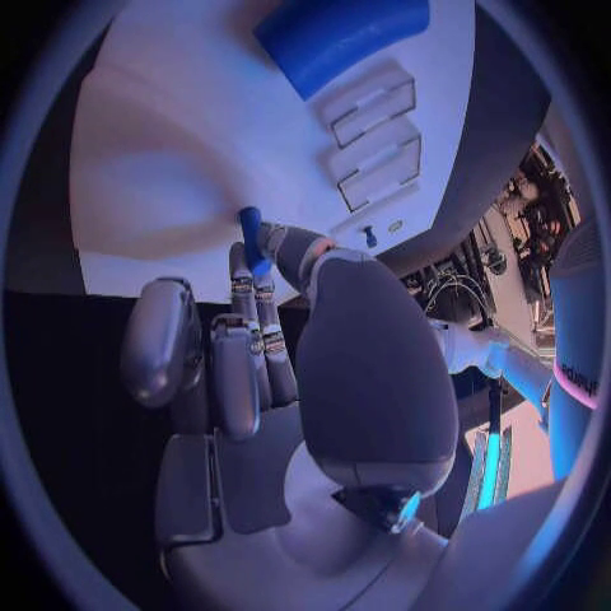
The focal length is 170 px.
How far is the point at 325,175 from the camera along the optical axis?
0.403ft

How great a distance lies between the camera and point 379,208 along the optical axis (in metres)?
0.171

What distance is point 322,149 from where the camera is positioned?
0.334ft

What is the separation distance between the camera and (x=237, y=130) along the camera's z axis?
0.241 feet

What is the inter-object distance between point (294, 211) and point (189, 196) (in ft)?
0.303

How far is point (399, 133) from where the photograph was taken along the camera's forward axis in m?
0.081

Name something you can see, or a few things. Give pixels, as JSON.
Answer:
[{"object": "small blue peg", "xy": [251, 234]}]

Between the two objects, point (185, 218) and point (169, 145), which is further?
point (185, 218)

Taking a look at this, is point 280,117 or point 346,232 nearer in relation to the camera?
point 280,117

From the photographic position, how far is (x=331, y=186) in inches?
5.36

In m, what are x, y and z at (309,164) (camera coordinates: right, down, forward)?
(0.006, -0.082, 0.111)

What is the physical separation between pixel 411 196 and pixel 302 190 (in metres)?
0.140

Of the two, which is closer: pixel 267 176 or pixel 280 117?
pixel 280 117

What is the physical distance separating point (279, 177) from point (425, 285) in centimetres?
172.0

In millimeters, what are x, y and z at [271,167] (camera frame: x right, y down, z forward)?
(-21, -76, 104)

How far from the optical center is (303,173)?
4.58 inches

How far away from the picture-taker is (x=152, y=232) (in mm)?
102

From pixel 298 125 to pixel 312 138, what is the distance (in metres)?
0.013
